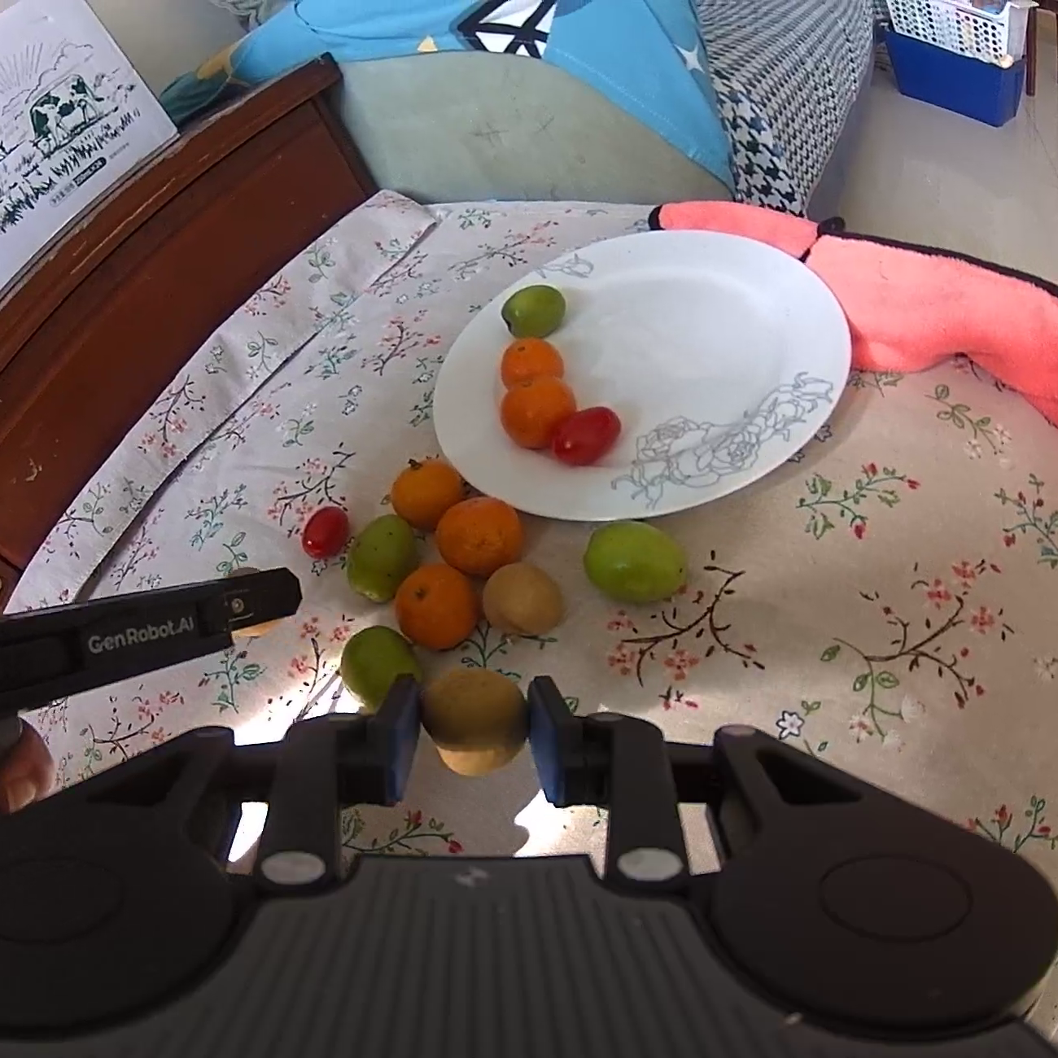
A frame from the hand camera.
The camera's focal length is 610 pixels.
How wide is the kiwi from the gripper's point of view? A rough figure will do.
3 centimetres

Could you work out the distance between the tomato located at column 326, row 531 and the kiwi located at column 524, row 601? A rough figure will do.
11 centimetres

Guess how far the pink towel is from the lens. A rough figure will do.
18 centimetres

